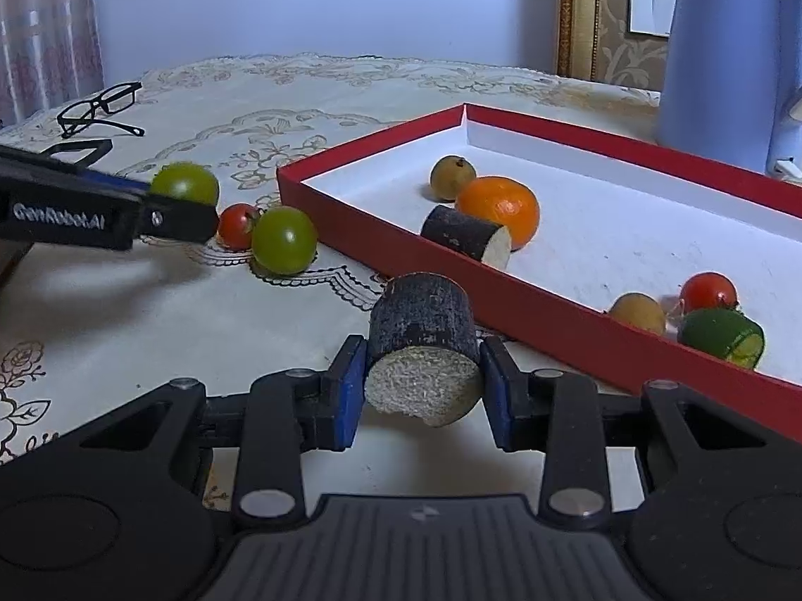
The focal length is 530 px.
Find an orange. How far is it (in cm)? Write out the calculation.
Location: (497, 200)
Edge pixels: (470, 182), (536, 230)
Size in pixels = sqrt((536 - 470)^2 + (230 - 182)^2) = 82 px
Actual size: about 4.2 cm
Distance = focal length * actual size / size in pixels = 530 * 4.2 / 82 = 27.1 cm
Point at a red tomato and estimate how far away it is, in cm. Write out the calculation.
Location: (235, 225)
Edge pixels: (230, 248), (242, 203)
Size in pixels = sqrt((242 - 230)^2 + (248 - 203)^2) = 47 px
Actual size: about 2.6 cm
Distance = focal length * actual size / size in pixels = 530 * 2.6 / 47 = 29.3 cm
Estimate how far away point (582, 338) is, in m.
0.19
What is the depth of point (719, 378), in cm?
15.0
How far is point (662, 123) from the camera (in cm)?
44.5
